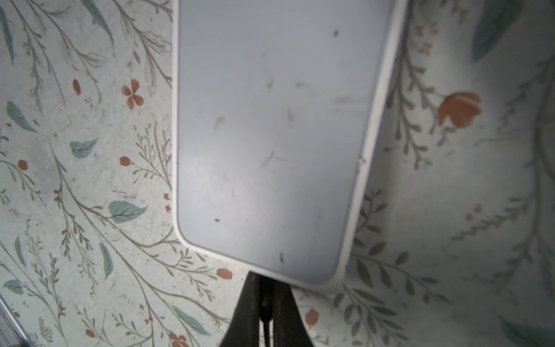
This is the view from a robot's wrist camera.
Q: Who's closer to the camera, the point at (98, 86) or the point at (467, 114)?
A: point at (467, 114)
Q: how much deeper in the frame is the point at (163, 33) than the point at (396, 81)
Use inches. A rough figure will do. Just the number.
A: 1
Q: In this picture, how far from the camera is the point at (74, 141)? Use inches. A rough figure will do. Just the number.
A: 5
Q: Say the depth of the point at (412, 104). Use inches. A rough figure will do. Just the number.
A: 3
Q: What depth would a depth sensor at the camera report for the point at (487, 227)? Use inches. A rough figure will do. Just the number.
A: 3
